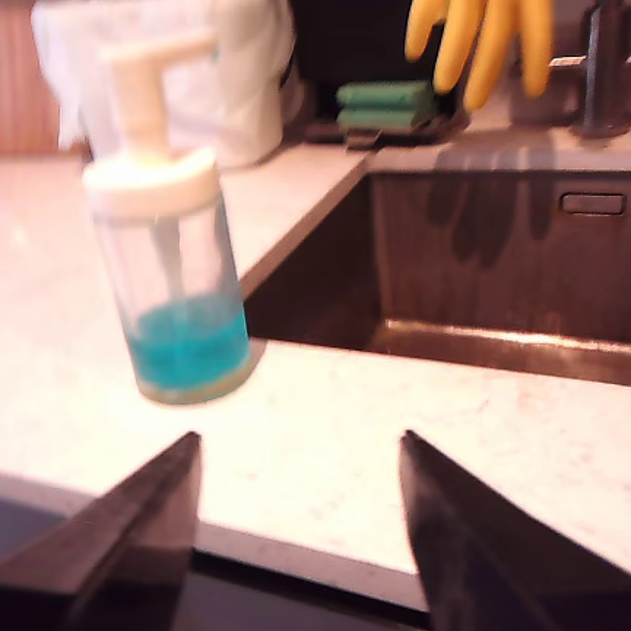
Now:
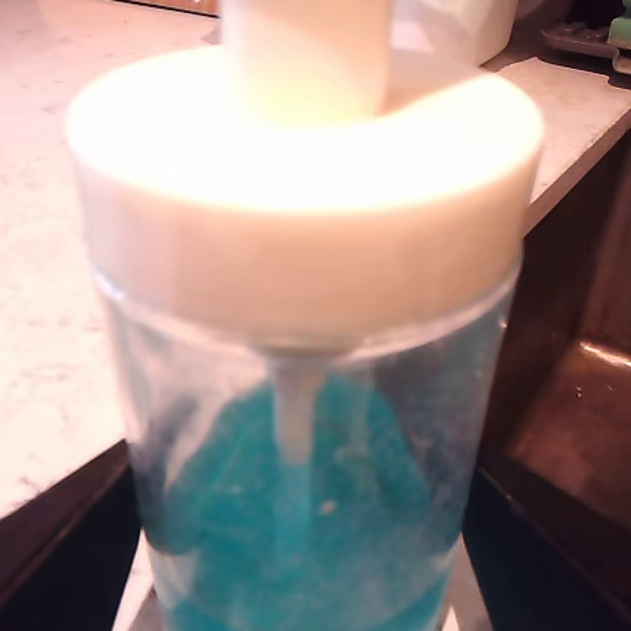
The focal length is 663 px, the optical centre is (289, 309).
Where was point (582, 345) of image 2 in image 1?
[386, 321]
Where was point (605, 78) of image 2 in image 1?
[344, 150]
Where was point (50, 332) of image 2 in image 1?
[46, 331]
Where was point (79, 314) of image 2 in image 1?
[58, 321]
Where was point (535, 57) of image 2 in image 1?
[301, 145]
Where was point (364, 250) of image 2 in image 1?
[179, 195]
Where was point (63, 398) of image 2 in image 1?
[66, 351]
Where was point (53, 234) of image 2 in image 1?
[24, 293]
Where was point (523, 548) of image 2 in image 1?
on the gripper
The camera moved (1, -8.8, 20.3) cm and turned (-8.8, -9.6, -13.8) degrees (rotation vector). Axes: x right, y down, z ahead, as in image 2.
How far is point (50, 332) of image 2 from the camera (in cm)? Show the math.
Match in image 1: (46, 331)
Lens distortion: small
With the camera's turn undone = (46, 331) rotated by (8.8, 9.6, 13.8) degrees = (176, 187)
Disparity in y = 187 - 332 = -145 px
Pixels from centre = 187 - 309 = -122 px
Depth = (focal length * move down - pixels from centre * move ahead) / disparity = (663 * (-8.8) - (-122) * 20.3) / (-145) = (-5834.4 - (-2476.6)) / (-145) = -3357.8 / (-145) = 23.2 cm
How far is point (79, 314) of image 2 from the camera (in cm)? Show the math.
Match in image 1: (58, 321)
Lens distortion: small
With the camera's turn undone = (58, 321) rotated by (8.8, 9.6, 13.8) degrees = (189, 180)
Disparity in y = 180 - 314 = -134 px
Pixels from centre = 180 - 309 = -129 px
Depth = (focal length * move down - pixels from centre * move ahead) / disparity = (663 * (-8.8) - (-129) * 20.3) / (-134) = (-5834.4 - (-2618.7)) / (-134) = -3215.7 / (-134) = 24.0 cm
